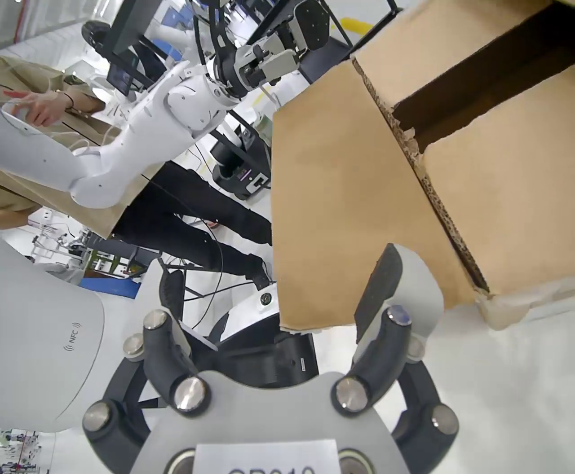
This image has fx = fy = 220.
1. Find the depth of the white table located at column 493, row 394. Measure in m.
It's roughly 0.19 m from the lens.
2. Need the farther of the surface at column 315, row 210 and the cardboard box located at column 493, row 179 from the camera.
It's the surface at column 315, row 210.
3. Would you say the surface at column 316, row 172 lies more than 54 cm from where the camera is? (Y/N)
N.
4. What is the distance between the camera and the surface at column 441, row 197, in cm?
About 14 cm.
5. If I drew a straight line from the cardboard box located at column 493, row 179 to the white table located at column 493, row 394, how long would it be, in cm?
The distance is about 22 cm.
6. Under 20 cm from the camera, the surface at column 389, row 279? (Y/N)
Y.
